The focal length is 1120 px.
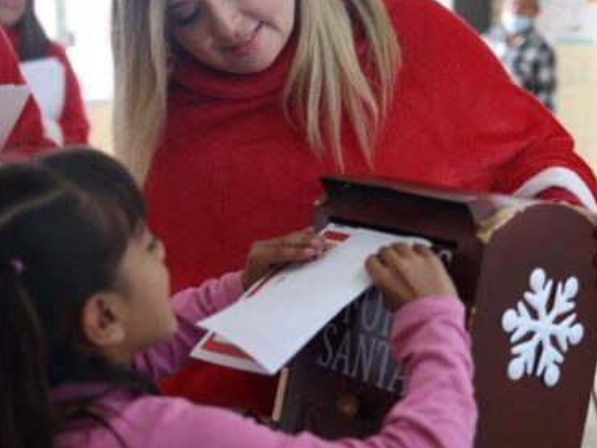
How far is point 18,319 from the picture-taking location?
98cm

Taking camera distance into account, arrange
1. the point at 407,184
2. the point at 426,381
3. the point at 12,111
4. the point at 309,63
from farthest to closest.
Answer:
the point at 12,111
the point at 309,63
the point at 407,184
the point at 426,381

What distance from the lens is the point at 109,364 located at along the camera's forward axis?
1.04 meters

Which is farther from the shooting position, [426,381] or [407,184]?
[407,184]

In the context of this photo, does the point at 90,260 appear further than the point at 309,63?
No

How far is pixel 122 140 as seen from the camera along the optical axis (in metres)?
1.58

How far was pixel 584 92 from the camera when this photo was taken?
6451 mm

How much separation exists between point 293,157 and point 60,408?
573 millimetres

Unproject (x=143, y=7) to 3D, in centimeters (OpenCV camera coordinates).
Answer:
(-20, -28, 145)

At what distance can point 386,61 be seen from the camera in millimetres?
1517

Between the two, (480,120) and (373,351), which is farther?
(480,120)

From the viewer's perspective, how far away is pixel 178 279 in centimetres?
155

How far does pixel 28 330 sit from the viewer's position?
38.7 inches

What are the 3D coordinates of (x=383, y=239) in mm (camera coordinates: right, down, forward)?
(86, 15, 1140)

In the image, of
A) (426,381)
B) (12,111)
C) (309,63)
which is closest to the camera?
(426,381)

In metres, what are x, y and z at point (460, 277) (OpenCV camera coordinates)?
(0.15, 0.05, 1.07)

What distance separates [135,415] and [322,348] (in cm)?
26

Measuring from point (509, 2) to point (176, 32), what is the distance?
4844 millimetres

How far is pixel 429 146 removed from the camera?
1490 millimetres

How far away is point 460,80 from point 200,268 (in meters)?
0.44

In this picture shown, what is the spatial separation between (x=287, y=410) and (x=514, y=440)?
24 centimetres

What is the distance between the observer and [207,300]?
1.33 metres

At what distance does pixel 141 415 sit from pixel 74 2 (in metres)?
5.49
